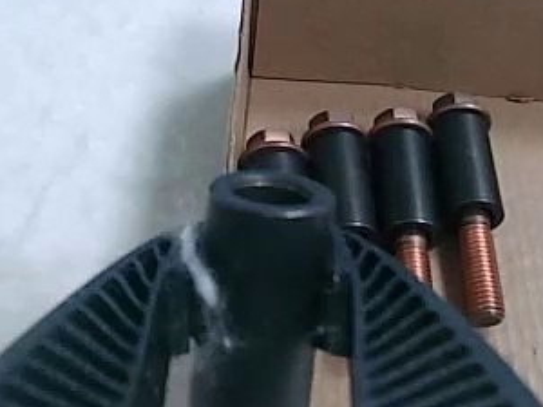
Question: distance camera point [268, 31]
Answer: 0.255 meters

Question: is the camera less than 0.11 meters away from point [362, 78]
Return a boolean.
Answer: false

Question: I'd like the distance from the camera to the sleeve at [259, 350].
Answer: 0.127 meters

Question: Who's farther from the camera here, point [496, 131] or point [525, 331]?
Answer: point [496, 131]

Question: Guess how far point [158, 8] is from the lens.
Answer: 0.292 meters

